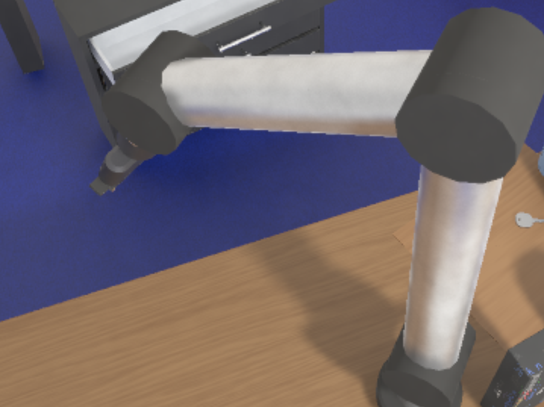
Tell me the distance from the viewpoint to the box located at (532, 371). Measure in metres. 0.812
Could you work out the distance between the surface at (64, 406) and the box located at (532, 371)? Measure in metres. 0.621
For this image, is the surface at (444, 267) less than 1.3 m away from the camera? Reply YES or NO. YES
